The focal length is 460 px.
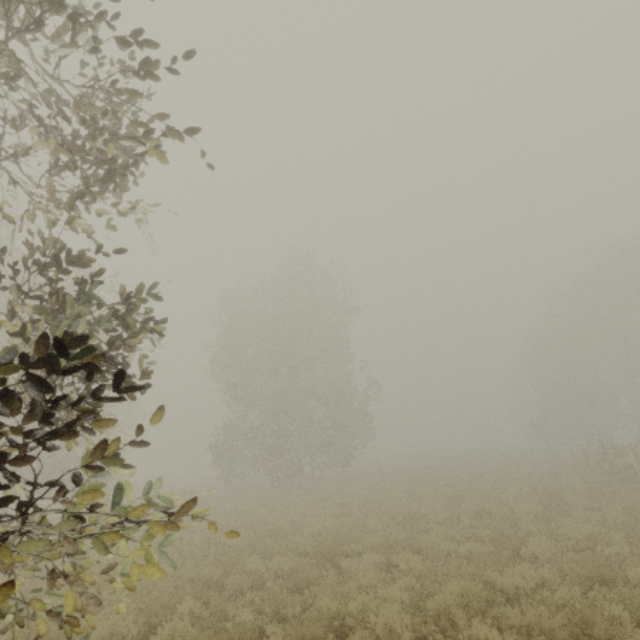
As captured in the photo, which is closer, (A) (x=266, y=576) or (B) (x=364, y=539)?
(A) (x=266, y=576)

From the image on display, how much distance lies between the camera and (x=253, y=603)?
8.30 metres

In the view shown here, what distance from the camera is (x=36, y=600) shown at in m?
2.36

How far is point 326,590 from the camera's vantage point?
8.15m

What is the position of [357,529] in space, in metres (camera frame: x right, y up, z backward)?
(1.13, -6.66, -14.18)

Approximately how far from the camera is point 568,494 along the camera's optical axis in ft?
54.9

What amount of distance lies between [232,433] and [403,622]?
25808 millimetres

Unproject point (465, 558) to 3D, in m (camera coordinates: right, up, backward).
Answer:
(3.20, -5.34, -10.18)

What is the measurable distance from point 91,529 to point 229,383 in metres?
25.5

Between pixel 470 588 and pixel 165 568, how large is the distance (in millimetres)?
6834

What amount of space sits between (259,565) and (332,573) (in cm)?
188

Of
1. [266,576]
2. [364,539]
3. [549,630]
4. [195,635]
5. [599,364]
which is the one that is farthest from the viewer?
[599,364]

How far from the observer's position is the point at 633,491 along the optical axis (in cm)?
1705

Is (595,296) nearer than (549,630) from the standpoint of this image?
No

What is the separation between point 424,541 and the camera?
11.0 metres

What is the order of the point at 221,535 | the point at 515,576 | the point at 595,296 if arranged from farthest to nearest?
the point at 595,296 > the point at 221,535 > the point at 515,576

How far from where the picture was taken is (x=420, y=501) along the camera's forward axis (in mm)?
18214

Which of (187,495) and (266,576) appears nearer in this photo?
(266,576)

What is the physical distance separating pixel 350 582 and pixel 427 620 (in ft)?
6.59
